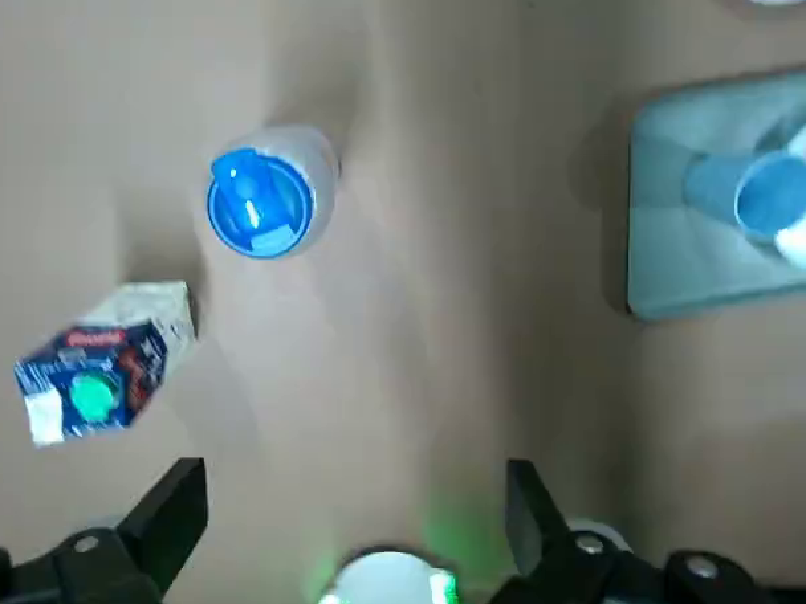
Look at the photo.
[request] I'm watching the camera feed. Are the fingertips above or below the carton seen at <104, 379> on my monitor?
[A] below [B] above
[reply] A
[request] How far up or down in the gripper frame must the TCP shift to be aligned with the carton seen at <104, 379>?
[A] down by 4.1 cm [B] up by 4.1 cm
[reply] A
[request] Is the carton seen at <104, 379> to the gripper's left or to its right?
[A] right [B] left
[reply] B
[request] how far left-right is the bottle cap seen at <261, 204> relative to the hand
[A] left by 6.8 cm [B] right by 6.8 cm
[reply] A
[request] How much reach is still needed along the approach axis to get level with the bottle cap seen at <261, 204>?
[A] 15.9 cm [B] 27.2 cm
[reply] A
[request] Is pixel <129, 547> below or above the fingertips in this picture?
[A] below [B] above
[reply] A
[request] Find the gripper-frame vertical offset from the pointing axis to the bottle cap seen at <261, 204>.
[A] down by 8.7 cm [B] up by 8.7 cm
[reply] B
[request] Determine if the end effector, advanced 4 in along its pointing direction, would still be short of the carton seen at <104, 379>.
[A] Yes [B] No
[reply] A
